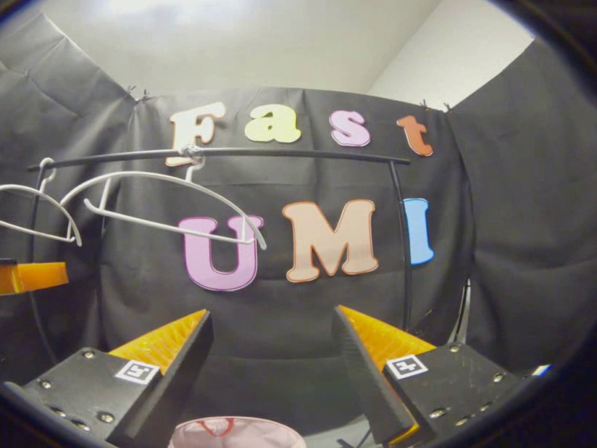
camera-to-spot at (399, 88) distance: 1.673 metres
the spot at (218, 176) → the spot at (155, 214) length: 0.297 metres
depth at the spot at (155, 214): 0.752 metres
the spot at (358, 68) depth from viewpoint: 1.834 metres
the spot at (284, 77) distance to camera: 1.904 metres
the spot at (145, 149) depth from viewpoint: 0.804 metres
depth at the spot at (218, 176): 0.820 metres
